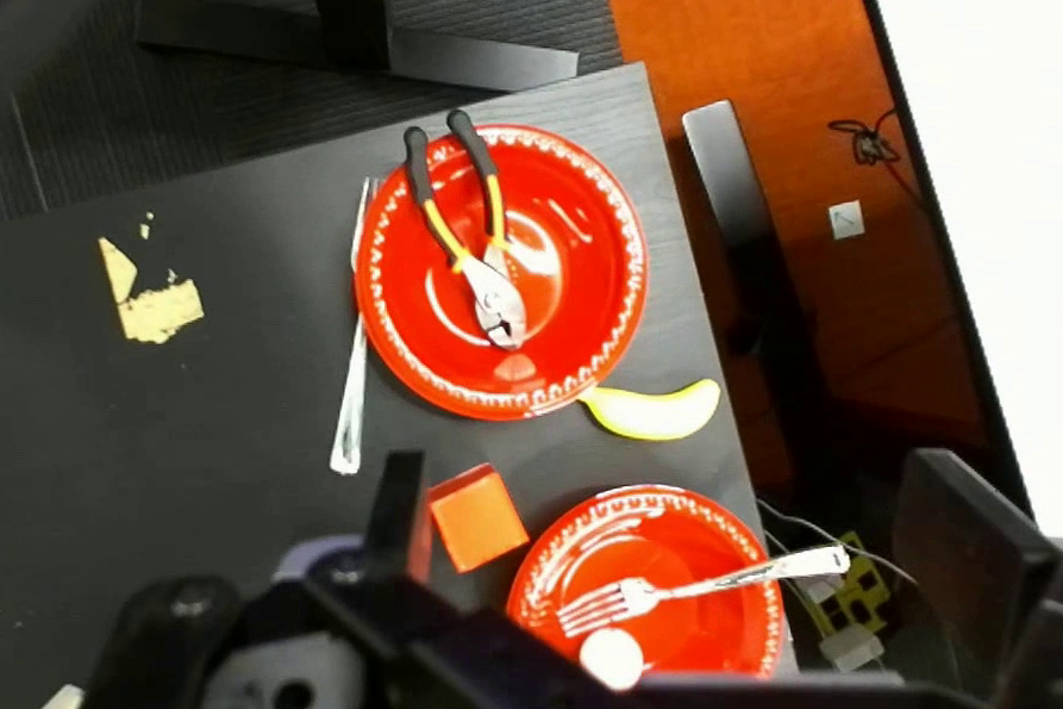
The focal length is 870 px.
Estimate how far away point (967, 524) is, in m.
0.137
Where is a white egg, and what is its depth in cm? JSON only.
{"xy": [612, 657], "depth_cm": 58.1}
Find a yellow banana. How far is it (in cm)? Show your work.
Position in the image: (656, 411)
Endpoints: (592, 416), (716, 408)
Size in the image = √((716 - 592)² + (416 - 408)²) = 124 px
True size ≈ 8.4 cm
Depth = focal length × true size / size in the image = 870 × 8.4 / 124 = 58.9 cm
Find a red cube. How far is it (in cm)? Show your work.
Position in the image: (477, 517)
Endpoints: (454, 477), (495, 559)
Size in the image = √((495 - 454)² + (559 - 477)²) = 92 px
True size ≈ 5.7 cm
Depth = focal length × true size / size in the image = 870 × 5.7 / 92 = 53.9 cm
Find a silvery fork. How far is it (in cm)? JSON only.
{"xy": [636, 596], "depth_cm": 57.7}
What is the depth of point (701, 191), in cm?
138.1
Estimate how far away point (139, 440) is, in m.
0.561
